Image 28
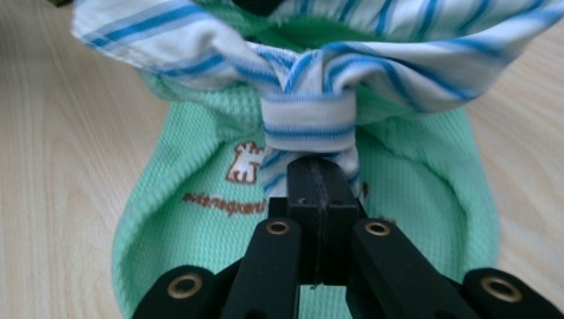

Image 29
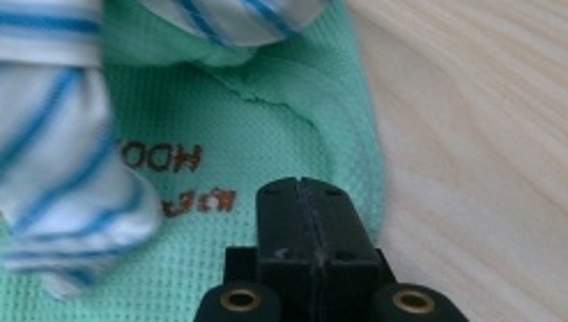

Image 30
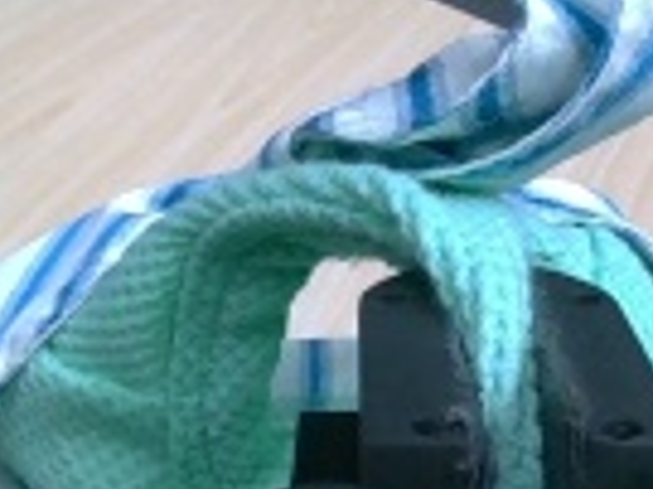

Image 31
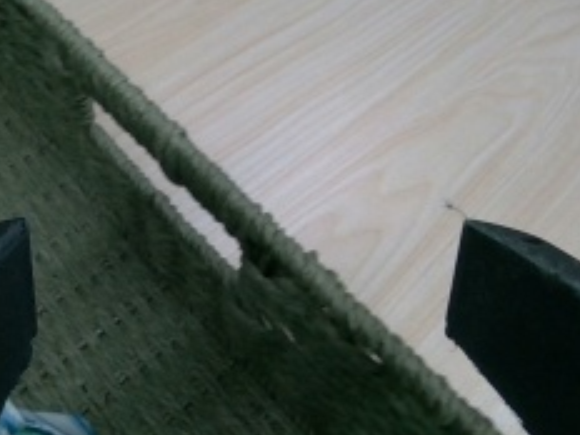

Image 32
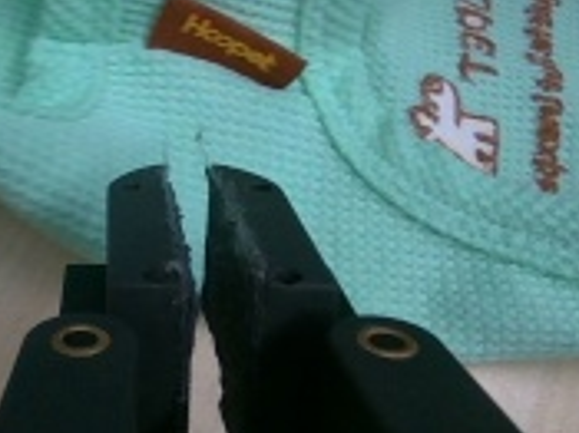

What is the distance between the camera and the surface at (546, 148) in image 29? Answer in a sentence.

The z-distance from the camera to the surface at (546, 148) in image 29 is 14.5 cm.

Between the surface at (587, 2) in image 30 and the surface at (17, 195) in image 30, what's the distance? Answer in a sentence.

As the crow flies, the surface at (587, 2) in image 30 to the surface at (17, 195) in image 30 is 35.1 cm.

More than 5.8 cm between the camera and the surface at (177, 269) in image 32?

Yes

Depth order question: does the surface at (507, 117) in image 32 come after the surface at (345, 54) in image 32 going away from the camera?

Yes

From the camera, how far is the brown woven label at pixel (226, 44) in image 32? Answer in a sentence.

Seen from the camera, the brown woven label at pixel (226, 44) in image 32 lies at a depth of 13.1 cm.

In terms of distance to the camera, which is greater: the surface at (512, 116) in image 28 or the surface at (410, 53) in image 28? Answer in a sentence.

When the surface at (512, 116) in image 28 and the surface at (410, 53) in image 28 are compared by camera distance, the farther is the surface at (512, 116) in image 28.

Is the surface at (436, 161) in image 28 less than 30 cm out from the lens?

Yes

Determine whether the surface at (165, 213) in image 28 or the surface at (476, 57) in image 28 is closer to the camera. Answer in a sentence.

Between the surface at (165, 213) in image 28 and the surface at (476, 57) in image 28, the one more in the foreground is the surface at (476, 57) in image 28.

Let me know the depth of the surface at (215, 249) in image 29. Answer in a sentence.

The range from the camera to the surface at (215, 249) in image 29 is 11.4 cm.

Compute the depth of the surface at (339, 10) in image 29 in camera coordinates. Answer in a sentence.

The image puts the surface at (339, 10) in image 29 at a depth of 16.7 cm.

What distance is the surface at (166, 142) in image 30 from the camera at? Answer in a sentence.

The distance from the camera to the surface at (166, 142) in image 30 comes out to 45.6 cm.

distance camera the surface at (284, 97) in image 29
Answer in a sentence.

The range from the camera to the surface at (284, 97) in image 29 is 15.1 cm.

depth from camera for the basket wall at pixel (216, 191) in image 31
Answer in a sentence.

The depth of the basket wall at pixel (216, 191) in image 31 is 13.7 cm.

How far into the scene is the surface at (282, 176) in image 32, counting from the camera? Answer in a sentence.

Along the camera's viewing axis, the surface at (282, 176) in image 32 is 13.3 cm out.

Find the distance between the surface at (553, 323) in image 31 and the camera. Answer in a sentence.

Measured from the camera, the surface at (553, 323) in image 31 is 8.2 cm away.

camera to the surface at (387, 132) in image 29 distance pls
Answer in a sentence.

Along the camera's viewing axis, the surface at (387, 132) in image 29 is 14.9 cm out.

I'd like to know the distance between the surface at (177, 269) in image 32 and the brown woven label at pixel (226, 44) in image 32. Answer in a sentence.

The surface at (177, 269) in image 32 and the brown woven label at pixel (226, 44) in image 32 are 6.5 cm apart.

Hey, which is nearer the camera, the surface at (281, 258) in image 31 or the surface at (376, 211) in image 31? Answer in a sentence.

The nearer to the camera, of the surface at (281, 258) in image 31 and the surface at (376, 211) in image 31, is the surface at (281, 258) in image 31.

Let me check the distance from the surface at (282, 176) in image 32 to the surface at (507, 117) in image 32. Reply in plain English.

Straight-line distance, the surface at (282, 176) in image 32 to the surface at (507, 117) in image 32: 6.2 cm.

